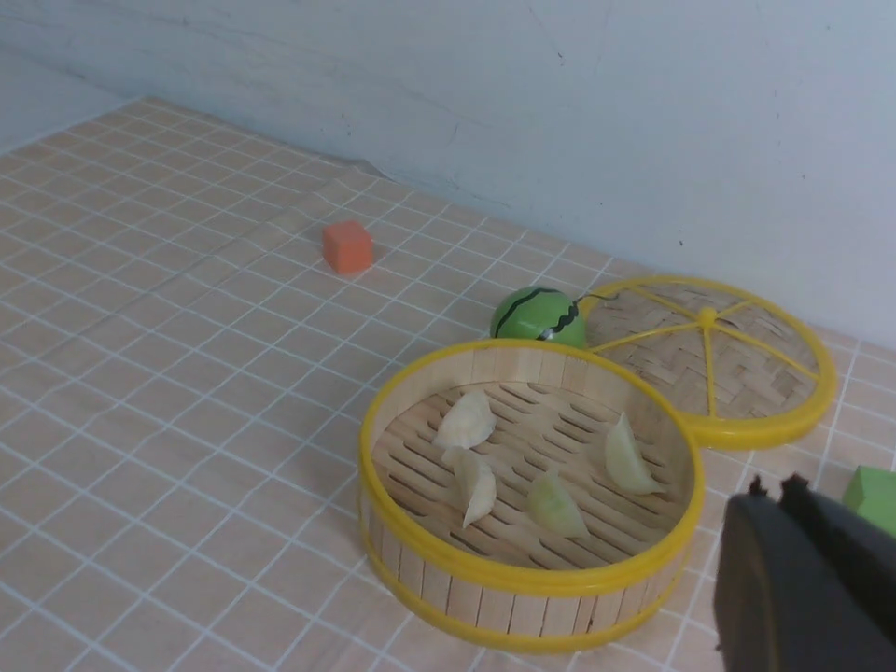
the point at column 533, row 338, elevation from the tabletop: 6 centimetres
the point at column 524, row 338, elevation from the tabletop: 6 centimetres
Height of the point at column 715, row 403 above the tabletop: 2 centimetres
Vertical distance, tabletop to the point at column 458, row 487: 3 centimetres
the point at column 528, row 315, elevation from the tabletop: 7 centimetres
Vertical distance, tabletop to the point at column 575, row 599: 5 centimetres
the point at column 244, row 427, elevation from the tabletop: 0 centimetres
